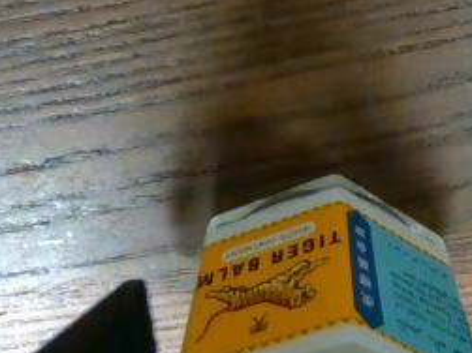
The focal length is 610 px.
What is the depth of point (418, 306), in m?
0.08
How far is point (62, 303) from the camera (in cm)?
10.8
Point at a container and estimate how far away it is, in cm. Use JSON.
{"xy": [328, 340], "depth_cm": 6.7}
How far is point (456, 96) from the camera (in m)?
0.09
